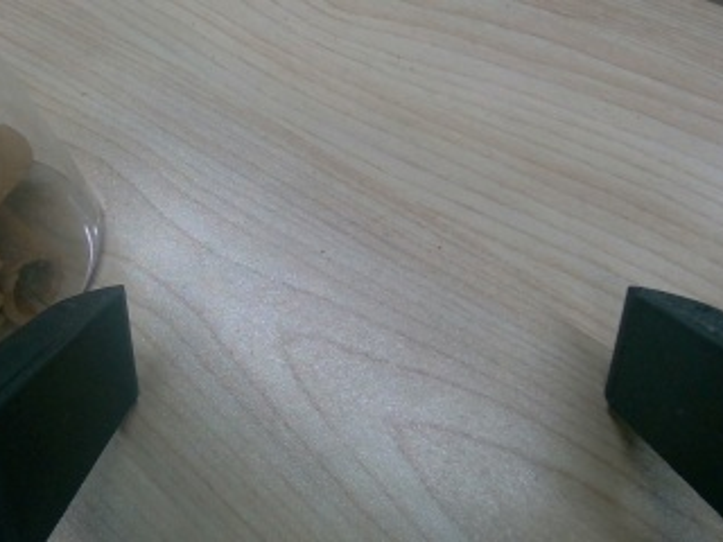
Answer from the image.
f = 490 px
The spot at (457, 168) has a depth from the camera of 13.1 cm.
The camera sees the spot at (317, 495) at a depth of 9.3 cm.
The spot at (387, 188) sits 12.7 cm from the camera.
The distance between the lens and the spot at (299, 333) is 10.8 cm.
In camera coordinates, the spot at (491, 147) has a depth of 13.4 cm.
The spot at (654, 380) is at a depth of 7.9 cm.
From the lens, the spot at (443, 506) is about 9.3 cm away.
